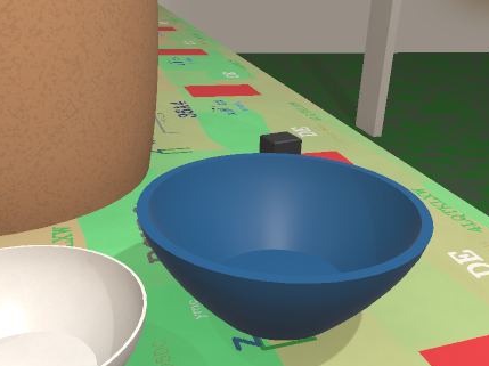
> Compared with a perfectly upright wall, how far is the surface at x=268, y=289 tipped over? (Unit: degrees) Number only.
15
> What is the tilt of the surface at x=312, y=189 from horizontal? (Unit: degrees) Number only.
62
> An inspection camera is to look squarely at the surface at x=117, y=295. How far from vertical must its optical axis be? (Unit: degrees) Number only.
62
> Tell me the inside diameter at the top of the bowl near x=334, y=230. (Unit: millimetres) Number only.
118
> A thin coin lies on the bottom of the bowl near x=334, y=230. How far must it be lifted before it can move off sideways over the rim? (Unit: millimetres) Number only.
43
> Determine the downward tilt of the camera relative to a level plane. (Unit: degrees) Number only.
23
